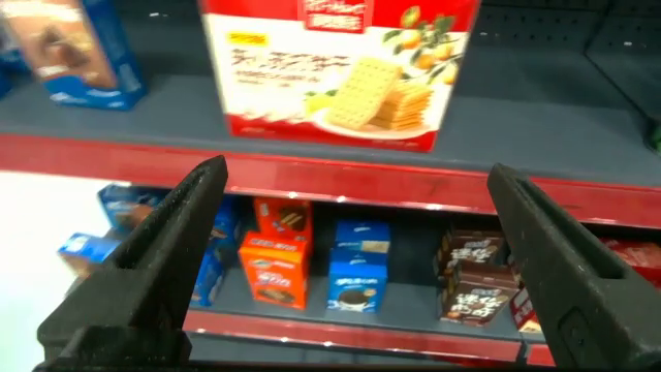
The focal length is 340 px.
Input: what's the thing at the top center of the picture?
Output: It's a red and white box with crackers pictured on the front.
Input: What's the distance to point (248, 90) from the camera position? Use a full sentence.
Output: Point (248, 90) appears at a camera distance of 0.294m.
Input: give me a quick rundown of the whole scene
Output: The view is of dark shelves with red front edges, holding packaged snacks. The upper shelf has a big cracker box and a blue box, and the lower one has smaller blue, orange and brown boxes. Two dark gripper fingers come in from the bottom left and right.
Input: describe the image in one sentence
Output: A gripper's two dark fingers reach toward store-style shelves with red edges, stocked with colorful boxed snacks.
